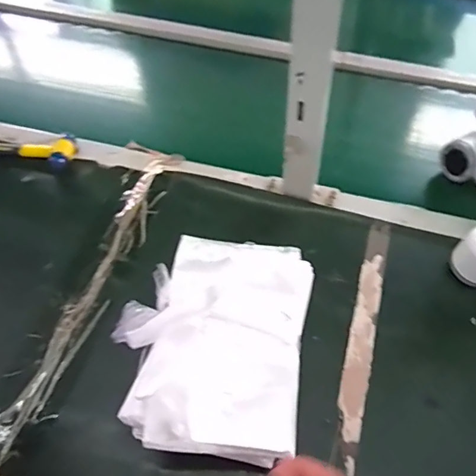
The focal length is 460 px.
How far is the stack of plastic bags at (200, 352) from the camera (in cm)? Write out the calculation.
Edge pixels: (215, 240), (215, 456)
Actual size: about 21.9 cm
Size in pixels = 456 - 240 = 216 px
Depth = focal length * actual size / size in pixels = 460 * 21.9 / 216 = 46.6 cm
